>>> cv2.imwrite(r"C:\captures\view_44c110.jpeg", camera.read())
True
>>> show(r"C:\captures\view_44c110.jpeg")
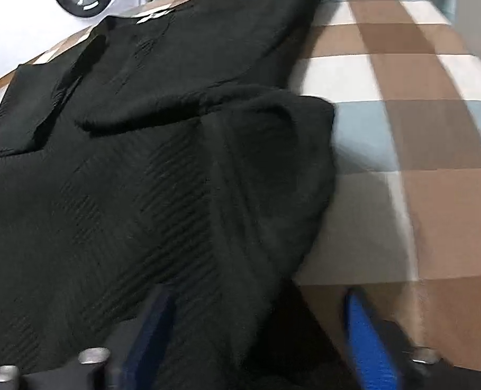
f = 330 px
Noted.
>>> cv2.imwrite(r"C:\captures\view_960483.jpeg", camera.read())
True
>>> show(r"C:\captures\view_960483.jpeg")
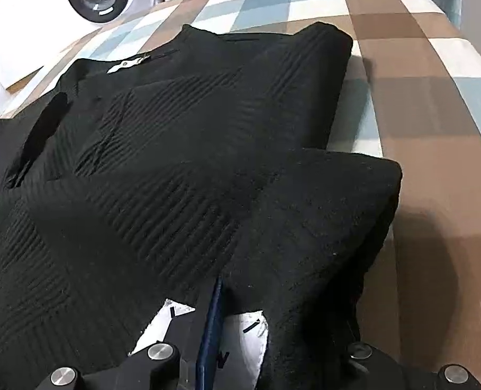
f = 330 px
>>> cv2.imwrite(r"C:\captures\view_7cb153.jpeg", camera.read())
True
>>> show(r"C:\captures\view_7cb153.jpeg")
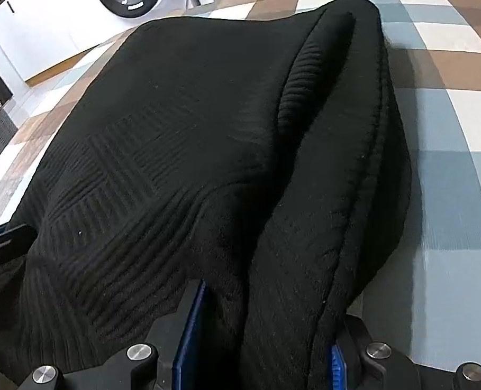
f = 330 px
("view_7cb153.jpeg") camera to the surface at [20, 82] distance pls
287.3 centimeters

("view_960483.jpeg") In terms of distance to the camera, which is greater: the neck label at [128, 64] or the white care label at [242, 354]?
The neck label

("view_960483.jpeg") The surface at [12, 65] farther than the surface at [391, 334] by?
248.1 centimeters

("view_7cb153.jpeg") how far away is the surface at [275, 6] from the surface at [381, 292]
38.9 centimeters

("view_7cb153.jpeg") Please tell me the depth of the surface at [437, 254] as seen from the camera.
11.8 centimeters

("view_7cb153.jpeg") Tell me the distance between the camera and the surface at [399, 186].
13.6 centimeters

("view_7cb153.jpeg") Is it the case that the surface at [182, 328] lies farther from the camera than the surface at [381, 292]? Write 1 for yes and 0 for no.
0

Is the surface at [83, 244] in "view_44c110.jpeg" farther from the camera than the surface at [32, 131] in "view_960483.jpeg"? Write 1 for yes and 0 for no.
0

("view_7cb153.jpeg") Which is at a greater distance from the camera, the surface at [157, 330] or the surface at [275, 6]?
The surface at [275, 6]

